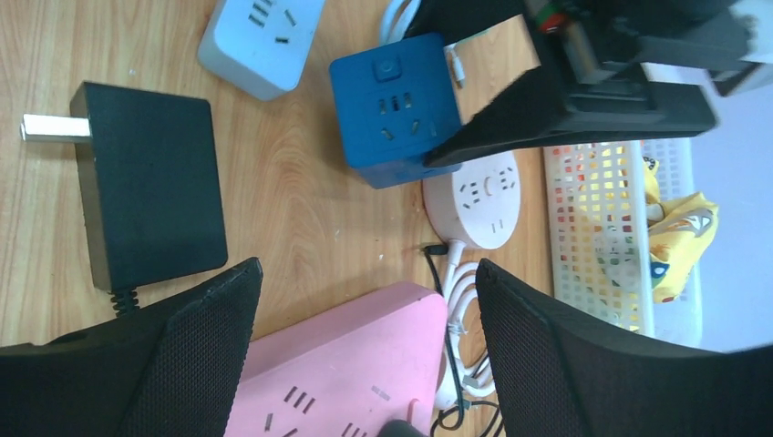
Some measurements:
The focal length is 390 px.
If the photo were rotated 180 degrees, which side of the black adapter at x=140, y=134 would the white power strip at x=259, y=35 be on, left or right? Left.
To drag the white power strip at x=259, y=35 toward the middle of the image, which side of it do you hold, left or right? Right.
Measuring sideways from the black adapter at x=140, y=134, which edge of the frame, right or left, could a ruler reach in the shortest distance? Left.
